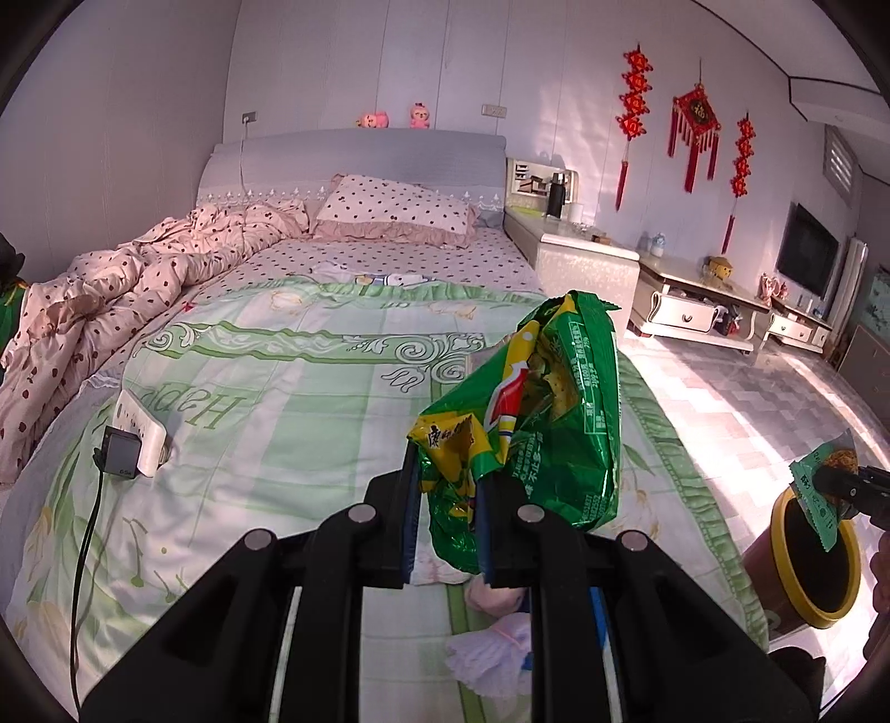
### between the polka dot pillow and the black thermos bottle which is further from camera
The black thermos bottle.

